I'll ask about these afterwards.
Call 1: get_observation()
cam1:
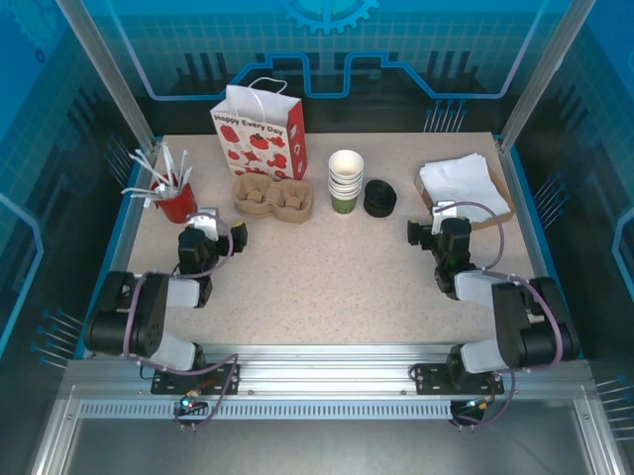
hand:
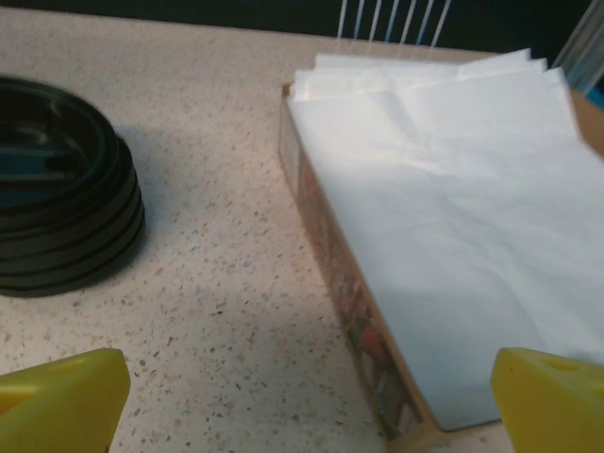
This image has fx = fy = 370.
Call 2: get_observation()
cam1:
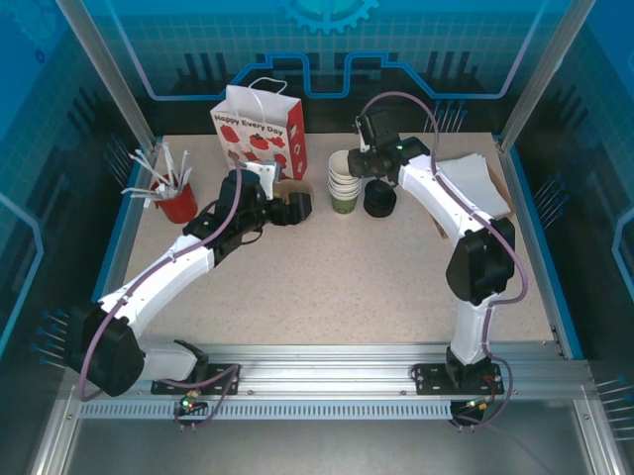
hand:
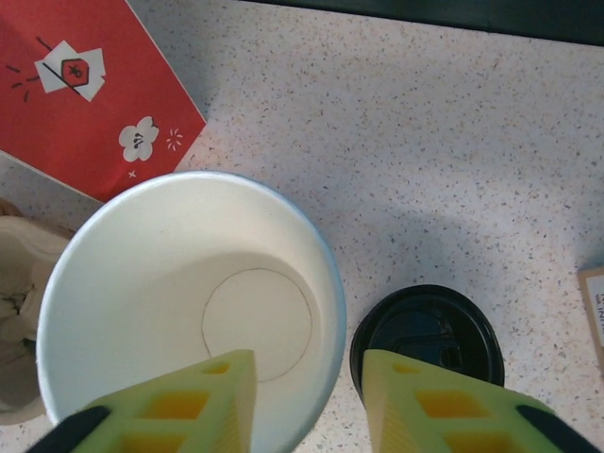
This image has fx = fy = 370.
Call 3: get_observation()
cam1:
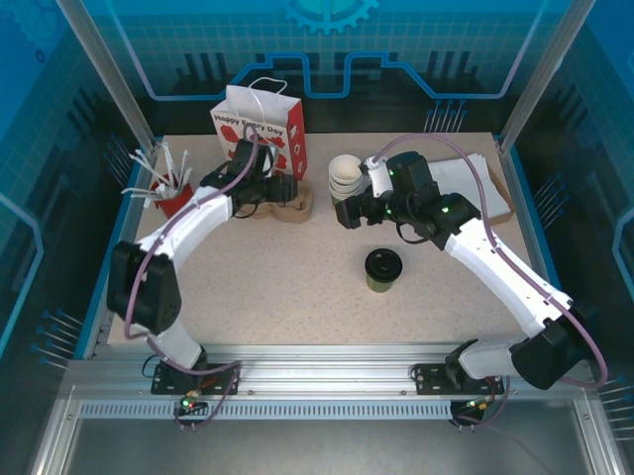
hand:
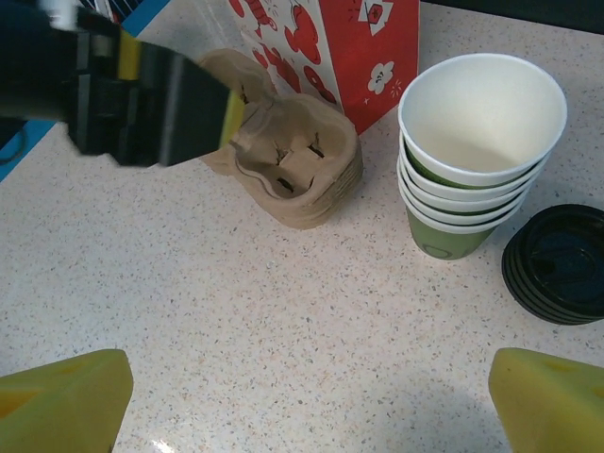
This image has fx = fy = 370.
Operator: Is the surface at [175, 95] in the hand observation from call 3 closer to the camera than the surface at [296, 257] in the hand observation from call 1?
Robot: yes
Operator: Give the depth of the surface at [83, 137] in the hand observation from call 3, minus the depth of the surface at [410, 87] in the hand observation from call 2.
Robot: -0.154 metres
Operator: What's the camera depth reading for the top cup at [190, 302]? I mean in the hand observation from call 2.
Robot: about 0.196 metres
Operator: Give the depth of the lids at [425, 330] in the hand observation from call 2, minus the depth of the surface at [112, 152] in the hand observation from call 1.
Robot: 0.056 metres
